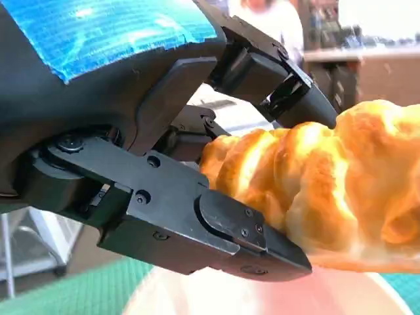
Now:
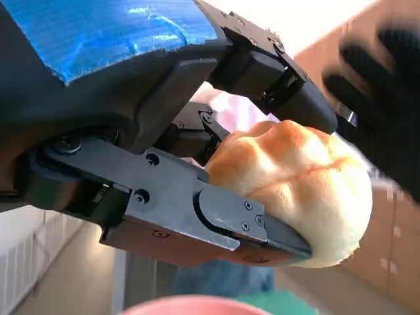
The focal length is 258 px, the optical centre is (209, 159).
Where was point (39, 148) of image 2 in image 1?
on the gripper
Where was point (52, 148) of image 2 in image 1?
on the gripper
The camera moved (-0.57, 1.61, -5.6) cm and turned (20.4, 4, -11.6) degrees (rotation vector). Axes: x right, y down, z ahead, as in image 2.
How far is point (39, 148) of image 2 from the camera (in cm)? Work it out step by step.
Match in image 1: it moves with the camera, so can't triangulate
Depth by eye ≈ 5.8 cm
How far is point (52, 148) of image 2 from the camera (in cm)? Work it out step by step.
Match in image 1: it moves with the camera, so can't triangulate
Depth by eye ≈ 5.8 cm
